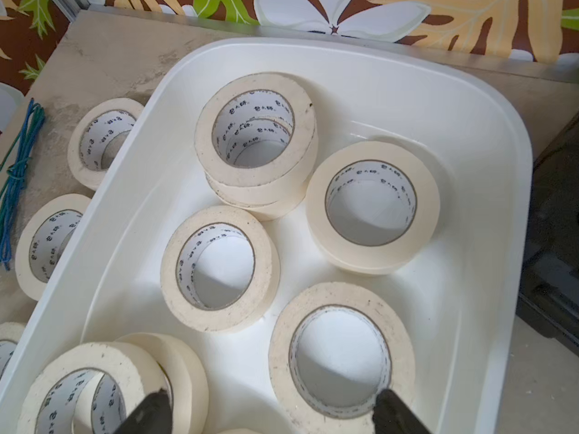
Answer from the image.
Operator: Tell me the distance from the camera to the surface at x=98, y=417.
Robot: Somewhere near 26.2 cm.
Operator: The surface at x=387, y=77: more than 13 cm from the lens or not? (Y/N)
Robot: Y.
Operator: How much more distant from the viewpoint is the surface at x=53, y=77 than the surface at x=136, y=243?
Robot: I'd say 15.9 cm.
Operator: Tell me the distance from the viewpoint to the surface at x=111, y=410.
Robot: It's roughly 27.8 cm from the lens.
Operator: the surface at x=239, y=425 further than 58 cm from cam
(Y/N)
Robot: N.
Operator: please estimate depth for the surface at x=254, y=209
Robot: It's 30.4 cm away.
